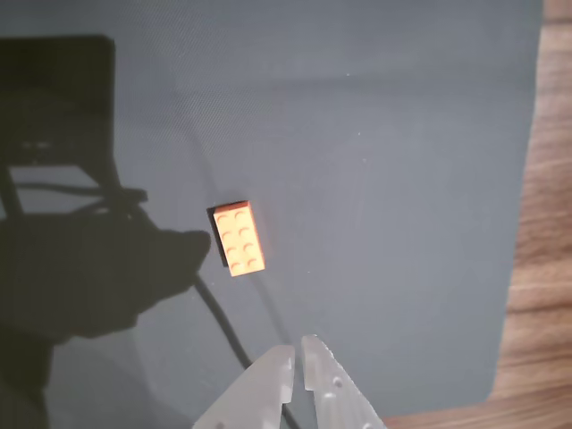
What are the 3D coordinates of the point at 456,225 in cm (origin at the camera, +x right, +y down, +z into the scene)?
(10.1, -0.5, 16.1)

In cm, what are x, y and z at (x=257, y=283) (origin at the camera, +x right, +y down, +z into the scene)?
(-0.2, 2.6, 16.1)

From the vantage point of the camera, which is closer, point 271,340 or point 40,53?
point 40,53

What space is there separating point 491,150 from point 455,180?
0.022m

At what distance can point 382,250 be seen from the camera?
0.162 m

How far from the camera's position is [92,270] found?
15.2 cm

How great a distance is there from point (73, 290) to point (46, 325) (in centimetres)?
2.5

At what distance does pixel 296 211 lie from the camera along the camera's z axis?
15.3 centimetres

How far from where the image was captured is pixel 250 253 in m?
0.145

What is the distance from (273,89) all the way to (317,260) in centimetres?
8.4

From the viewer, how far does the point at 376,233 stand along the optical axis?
0.159 m

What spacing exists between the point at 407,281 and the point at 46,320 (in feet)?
0.619

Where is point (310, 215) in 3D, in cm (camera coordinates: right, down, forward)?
(2.5, -0.9, 15.4)

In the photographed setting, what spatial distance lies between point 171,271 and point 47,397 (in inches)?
3.94

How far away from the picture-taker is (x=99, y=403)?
171mm

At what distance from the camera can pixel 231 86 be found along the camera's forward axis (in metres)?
0.136

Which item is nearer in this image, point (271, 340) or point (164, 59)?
point (164, 59)

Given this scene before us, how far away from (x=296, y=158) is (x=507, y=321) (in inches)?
6.13

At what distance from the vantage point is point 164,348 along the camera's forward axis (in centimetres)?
16.6

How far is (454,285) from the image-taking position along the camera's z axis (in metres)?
0.170

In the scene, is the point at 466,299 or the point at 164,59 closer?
the point at 164,59
